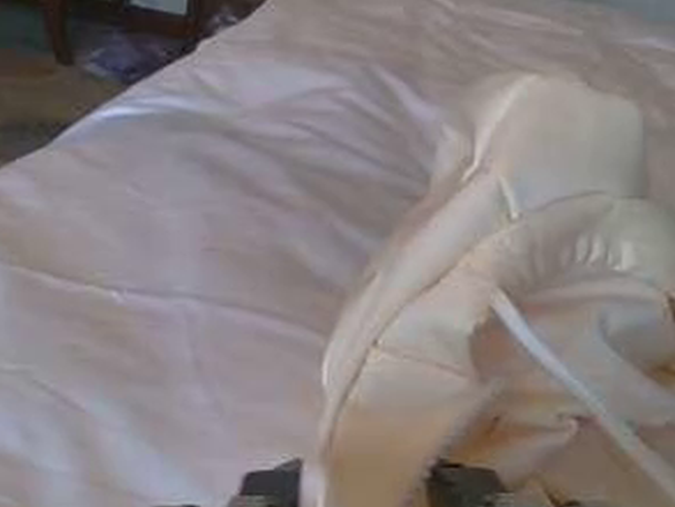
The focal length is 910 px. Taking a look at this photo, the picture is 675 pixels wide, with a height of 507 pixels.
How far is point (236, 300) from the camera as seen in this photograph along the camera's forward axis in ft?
1.184

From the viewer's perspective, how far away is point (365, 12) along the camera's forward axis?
113.8 centimetres

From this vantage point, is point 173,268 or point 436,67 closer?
point 173,268

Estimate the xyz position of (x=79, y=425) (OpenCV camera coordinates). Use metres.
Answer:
(-0.080, 0.053, 0.278)

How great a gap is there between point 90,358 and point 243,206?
0.152m

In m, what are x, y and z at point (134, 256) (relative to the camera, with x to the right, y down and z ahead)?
(-0.085, 0.002, 0.381)

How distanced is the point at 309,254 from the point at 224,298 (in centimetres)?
6.4

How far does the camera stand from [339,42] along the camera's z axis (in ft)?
2.883

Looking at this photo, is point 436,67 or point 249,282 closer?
point 249,282

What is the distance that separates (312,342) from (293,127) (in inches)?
11.47

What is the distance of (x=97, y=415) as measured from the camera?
283 mm

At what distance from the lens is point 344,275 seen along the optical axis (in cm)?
40.3

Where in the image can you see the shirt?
[544, 293]

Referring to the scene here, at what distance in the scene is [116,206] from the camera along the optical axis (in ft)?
1.397

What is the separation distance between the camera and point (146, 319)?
337 mm

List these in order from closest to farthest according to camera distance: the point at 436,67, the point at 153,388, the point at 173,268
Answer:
the point at 153,388 → the point at 173,268 → the point at 436,67

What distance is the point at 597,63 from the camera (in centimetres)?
108.5

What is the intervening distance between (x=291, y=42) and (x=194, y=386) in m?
0.582
